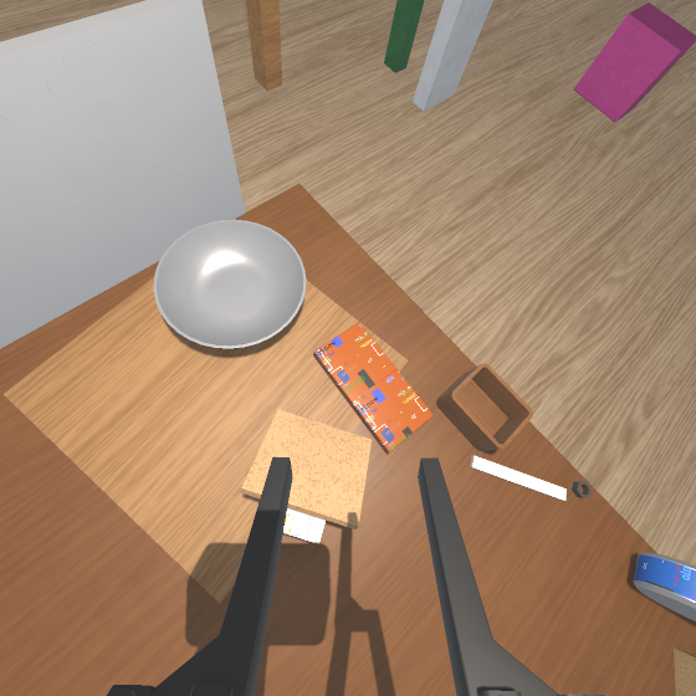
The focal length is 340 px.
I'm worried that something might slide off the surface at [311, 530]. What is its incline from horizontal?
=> around 0°
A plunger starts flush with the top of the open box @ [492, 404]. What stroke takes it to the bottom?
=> around 40 mm
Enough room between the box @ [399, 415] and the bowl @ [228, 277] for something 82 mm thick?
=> no
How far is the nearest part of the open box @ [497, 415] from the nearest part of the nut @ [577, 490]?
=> around 95 mm
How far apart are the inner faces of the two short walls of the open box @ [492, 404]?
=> around 68 mm
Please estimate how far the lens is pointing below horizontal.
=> around 69°
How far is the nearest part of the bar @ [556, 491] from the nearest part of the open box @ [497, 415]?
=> around 8 mm
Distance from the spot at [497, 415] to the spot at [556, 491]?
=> around 100 mm
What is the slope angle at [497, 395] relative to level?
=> around 89°
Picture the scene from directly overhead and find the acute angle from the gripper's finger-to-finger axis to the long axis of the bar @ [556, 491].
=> around 18°
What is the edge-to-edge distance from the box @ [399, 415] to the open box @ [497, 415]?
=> around 17 mm
